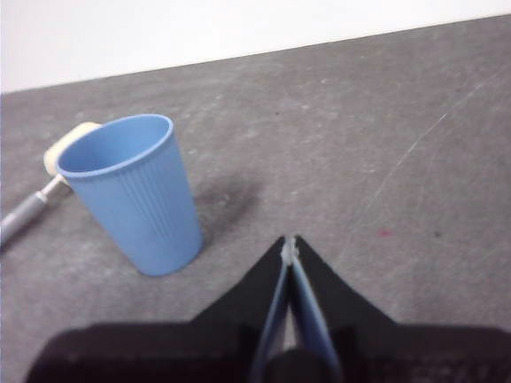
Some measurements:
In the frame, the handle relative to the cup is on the left.
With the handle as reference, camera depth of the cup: closer.
